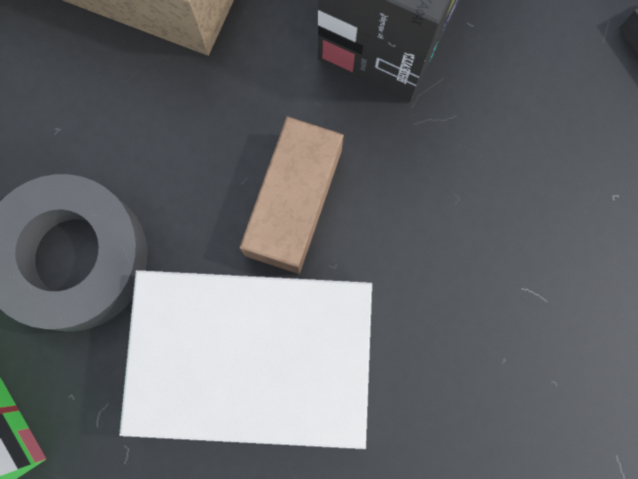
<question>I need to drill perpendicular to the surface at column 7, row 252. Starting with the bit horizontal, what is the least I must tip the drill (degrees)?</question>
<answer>90 deg</answer>
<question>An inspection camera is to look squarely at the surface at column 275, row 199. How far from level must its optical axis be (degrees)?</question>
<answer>90 deg</answer>
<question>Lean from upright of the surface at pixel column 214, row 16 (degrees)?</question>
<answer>0 deg</answer>
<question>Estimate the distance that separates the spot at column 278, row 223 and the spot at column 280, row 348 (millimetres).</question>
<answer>48 mm</answer>
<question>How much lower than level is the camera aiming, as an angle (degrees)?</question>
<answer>80 deg</answer>
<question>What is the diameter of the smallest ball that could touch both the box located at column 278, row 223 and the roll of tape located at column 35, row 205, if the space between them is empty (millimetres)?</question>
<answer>40 mm</answer>
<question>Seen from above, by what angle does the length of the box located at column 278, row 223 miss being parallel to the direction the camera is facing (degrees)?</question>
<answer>17 deg</answer>
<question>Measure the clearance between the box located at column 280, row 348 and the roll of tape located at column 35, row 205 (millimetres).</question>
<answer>5 mm</answer>
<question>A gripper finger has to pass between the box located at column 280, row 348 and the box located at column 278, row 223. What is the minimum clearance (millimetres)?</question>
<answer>5 mm</answer>
